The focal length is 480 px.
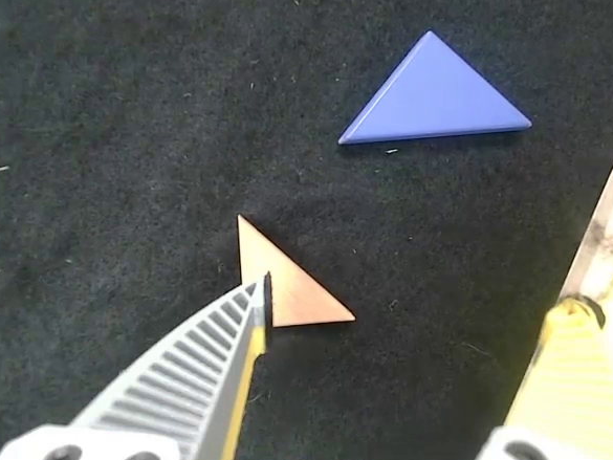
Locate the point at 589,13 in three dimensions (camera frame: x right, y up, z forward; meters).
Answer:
(0.103, 0.079, 0.174)

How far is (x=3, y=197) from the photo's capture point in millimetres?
143

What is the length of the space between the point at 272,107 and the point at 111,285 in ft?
0.249

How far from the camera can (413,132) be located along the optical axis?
0.473ft

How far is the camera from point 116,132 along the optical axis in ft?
0.485

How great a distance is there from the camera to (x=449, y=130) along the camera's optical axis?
14.7 cm

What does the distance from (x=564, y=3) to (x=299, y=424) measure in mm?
174

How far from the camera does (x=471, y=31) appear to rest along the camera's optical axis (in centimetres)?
16.7

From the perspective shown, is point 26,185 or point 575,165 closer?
point 26,185

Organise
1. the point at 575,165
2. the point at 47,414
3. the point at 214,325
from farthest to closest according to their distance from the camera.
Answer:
the point at 575,165 → the point at 47,414 → the point at 214,325

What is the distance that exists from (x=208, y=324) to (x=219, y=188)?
57mm

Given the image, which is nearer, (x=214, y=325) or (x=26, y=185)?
(x=214, y=325)

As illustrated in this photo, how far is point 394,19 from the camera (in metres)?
0.161

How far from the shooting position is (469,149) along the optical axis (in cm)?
16.3

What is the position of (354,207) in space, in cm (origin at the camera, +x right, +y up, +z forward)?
(1.6, 0.7, 15.8)

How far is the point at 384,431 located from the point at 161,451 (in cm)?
10.3

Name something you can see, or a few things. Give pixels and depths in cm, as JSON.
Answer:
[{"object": "violet triangle", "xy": [433, 92], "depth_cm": 14.5}, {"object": "small tan triangle", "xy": [287, 288], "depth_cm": 14.2}]

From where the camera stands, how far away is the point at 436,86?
0.477 feet
